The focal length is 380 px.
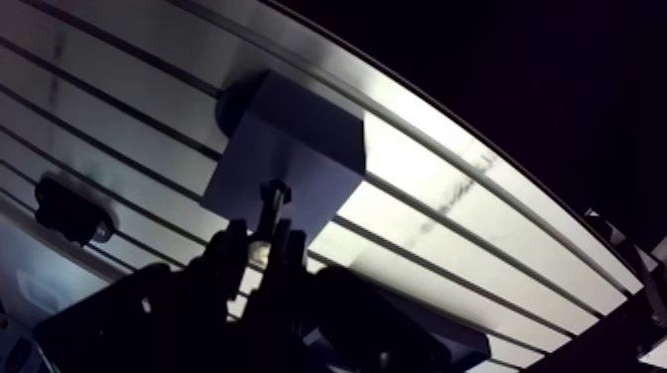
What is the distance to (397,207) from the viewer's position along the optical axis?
30.7cm

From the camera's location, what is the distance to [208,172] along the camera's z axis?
0.981 ft

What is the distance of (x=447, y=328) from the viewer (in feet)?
1.257

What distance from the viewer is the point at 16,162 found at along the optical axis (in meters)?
0.306

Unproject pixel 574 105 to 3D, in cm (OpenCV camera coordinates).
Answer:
(77.4, -28.9, 99.8)

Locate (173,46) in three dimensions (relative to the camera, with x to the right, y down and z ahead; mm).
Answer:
(-109, -105, 234)

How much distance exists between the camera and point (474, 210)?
0.996ft

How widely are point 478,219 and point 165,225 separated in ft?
0.945

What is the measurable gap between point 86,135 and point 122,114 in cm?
5.4

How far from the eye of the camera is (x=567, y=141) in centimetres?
106.7

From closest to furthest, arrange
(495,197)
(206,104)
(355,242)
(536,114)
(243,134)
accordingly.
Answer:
(243,134) → (206,104) → (495,197) → (355,242) → (536,114)

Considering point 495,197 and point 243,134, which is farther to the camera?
point 495,197

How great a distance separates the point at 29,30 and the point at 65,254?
10.48 inches

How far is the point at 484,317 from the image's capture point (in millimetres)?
397

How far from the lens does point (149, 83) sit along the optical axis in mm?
252

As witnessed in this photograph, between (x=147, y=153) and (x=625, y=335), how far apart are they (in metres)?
2.049

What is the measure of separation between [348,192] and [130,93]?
18.7 cm

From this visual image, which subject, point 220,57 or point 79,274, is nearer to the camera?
point 220,57

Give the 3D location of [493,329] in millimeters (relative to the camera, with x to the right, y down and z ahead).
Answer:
(200, 162, 413)

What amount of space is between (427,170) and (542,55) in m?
0.928

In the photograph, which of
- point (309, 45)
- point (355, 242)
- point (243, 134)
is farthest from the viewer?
point (355, 242)

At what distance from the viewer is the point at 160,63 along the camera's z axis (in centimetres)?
24.7

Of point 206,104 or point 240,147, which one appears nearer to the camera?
point 240,147
